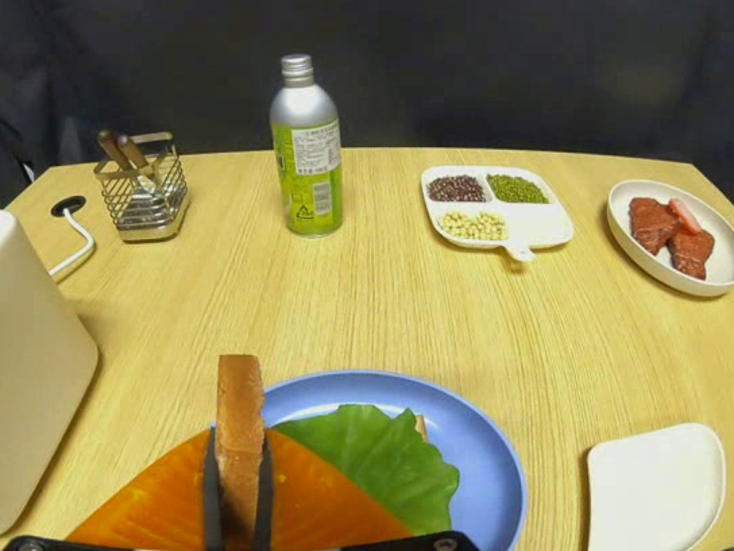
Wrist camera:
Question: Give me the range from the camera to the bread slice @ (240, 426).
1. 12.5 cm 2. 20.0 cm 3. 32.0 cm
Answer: 1.

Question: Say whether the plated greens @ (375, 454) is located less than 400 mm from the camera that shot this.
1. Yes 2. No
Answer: 1.

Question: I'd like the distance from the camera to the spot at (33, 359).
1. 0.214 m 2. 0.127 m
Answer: 1.

